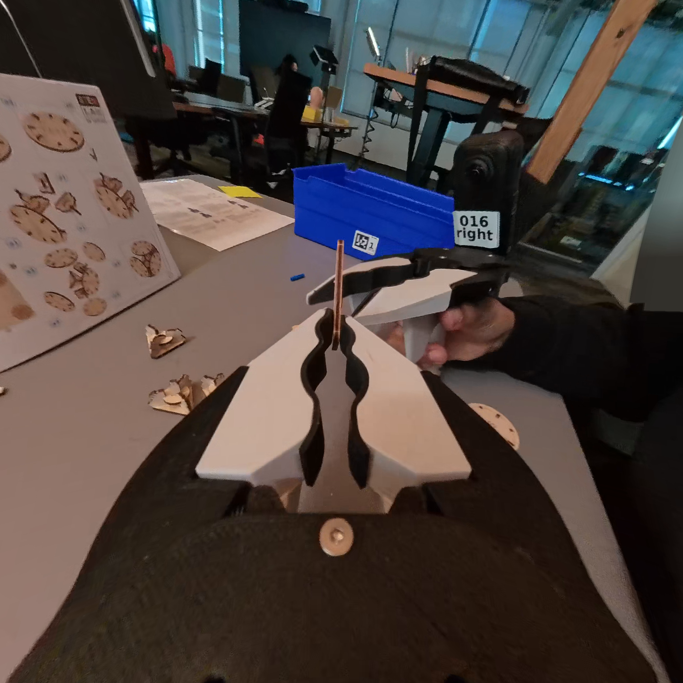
Estimate the distance between the camera and the grey table located at (229, 314). Measure in cm. Round it. Say it as you would aloud. -> thirty-one centimetres
Estimate how far from the lens point (593, 63) is. Measure in cm. Round it. Say it as you would aloud. -> one hundred eighty-six centimetres
From this vantage point, how far off is point (477, 85)? Measure in cm. Round it. Say it as you would aloud. -> one hundred twenty centimetres
Give me the range from the camera to point (242, 110). Measure in cm. Round it. Say it as you would aloud. -> two hundred twenty centimetres
How much distance separates the camera from point (291, 309)? Measure in cm. Round it. Say it as you would aloud. -> thirty-four centimetres
How far is point (603, 576) from me, looking through this camera? Measure in cm. Round it. Say it as you would aloud. -> eighteen centimetres
what depth is point (183, 101) at
Measure in cm. Round it. Say it as you would aloud. -> one hundred seventy-five centimetres
